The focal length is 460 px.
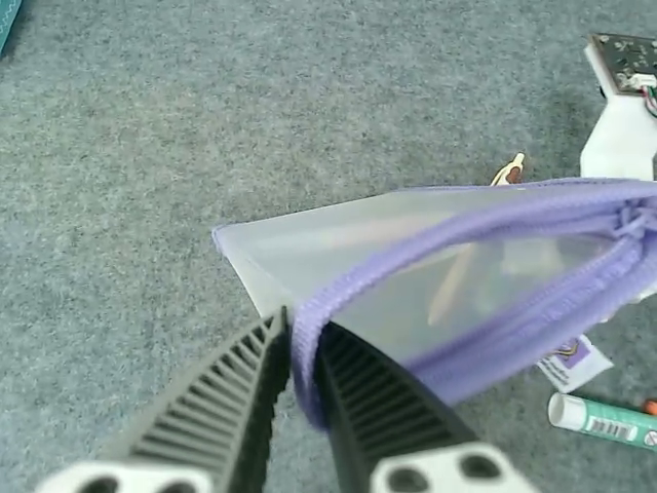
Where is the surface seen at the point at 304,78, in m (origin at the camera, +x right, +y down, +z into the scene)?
(-0.017, -0.129, 0.360)

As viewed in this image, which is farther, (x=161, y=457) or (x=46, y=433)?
(x=46, y=433)

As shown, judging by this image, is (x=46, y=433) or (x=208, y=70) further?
(x=208, y=70)

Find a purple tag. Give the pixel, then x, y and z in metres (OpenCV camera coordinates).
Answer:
(572,359), at (0.156, 0.073, 0.296)

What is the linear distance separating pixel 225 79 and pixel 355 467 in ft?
1.095

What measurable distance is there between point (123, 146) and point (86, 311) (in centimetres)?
12.1

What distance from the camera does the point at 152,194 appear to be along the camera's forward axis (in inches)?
12.79

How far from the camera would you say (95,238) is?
313 millimetres

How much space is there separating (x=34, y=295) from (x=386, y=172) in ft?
0.819

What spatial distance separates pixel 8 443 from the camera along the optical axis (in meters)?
0.272

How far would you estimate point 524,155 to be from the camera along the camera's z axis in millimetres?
344

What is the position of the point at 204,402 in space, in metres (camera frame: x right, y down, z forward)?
(-0.024, 0.031, 0.093)

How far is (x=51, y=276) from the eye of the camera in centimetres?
30.4

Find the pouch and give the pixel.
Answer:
(441, 271)

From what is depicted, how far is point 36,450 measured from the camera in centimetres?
27.1

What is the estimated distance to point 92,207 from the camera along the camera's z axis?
0.320 m

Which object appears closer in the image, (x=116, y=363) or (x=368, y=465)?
(x=368, y=465)

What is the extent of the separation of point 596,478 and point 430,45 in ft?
1.061

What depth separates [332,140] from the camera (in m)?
0.343
